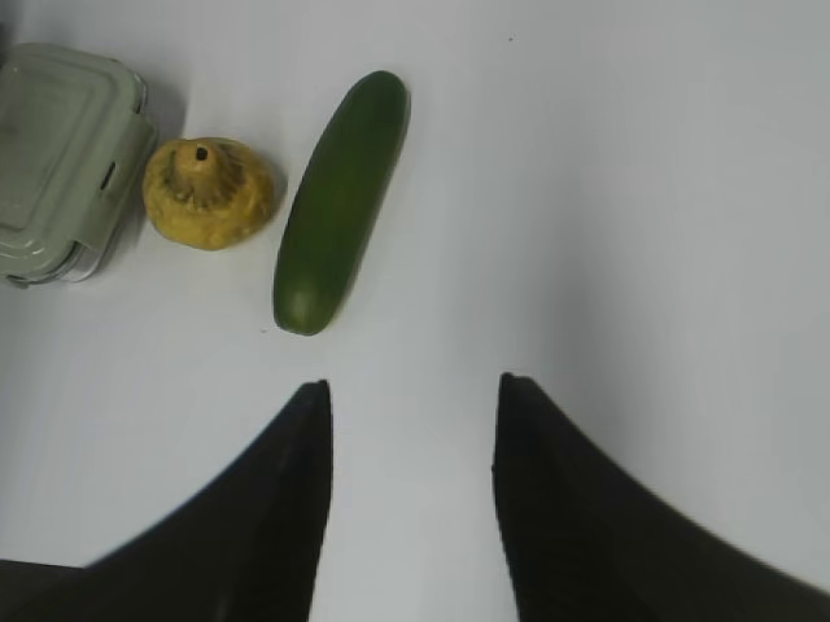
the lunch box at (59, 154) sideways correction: Left: 20.2 cm.
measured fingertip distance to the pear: 27.3 cm.
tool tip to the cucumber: 26.9 cm.
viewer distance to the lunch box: 37.8 cm.
